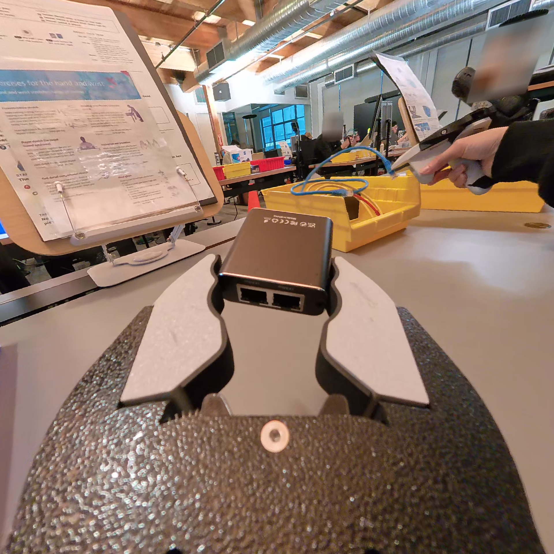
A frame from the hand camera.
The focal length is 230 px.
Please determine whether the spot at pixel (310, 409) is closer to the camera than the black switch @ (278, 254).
nope

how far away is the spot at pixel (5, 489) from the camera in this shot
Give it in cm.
15.7 cm

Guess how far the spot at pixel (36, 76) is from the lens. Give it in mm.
372 mm

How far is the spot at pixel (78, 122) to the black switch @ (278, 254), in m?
0.498 m

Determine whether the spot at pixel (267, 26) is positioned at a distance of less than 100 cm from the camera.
nope

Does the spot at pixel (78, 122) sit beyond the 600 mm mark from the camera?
nope

